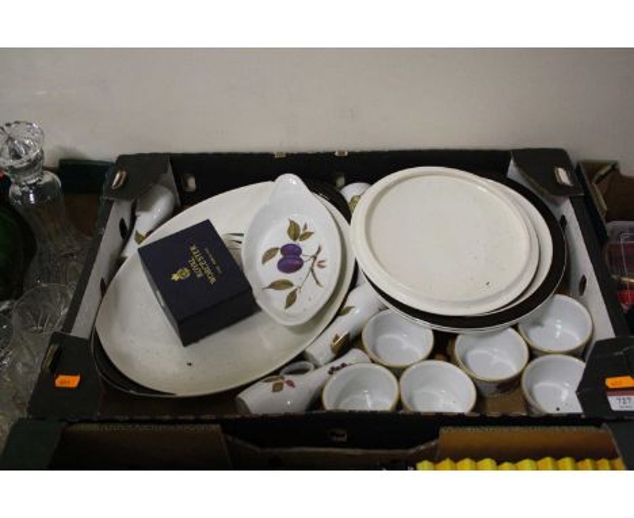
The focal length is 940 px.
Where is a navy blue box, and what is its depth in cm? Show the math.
Location: (197, 281)
Edges: (167, 236), (226, 326)
Size in the image = √((226 - 167)² + (326 - 236)²) = 108 px
Real size ≈ 12.1 cm
Depth = focal length · real size / size in the image = 940 · 12.1 / 108 = 105.3 cm
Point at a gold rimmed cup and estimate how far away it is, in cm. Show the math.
Location: (492, 360)
Edges: (454, 350), (524, 366)
Size in the image = √((524 - 454)² + (366 - 350)²) = 72 px
Real size ≈ 8.5 cm
Depth = focal length · real size / size in the image = 940 · 8.5 / 72 = 111.0 cm
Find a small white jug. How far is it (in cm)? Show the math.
Location: (293, 388)
Edges: (239, 410), (369, 358)
Size in the image = √((369 - 239)² + (410 - 358)²) = 140 px
Real size ≈ 15.3 cm
Depth = focal length · real size / size in the image = 940 · 15.3 / 140 = 102.7 cm
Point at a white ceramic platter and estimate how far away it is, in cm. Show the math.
Location: (224, 347)
Edges: (110, 358), (351, 252)
Size in the image = √((351 - 110)² + (358 - 252)²) = 263 px
Real size ≈ 30.4 cm
Depth = focal length · real size / size in the image = 940 · 30.4 / 263 = 108.7 cm
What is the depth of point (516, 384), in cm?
106.5
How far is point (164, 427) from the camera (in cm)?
95.2
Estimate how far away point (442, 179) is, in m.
1.15
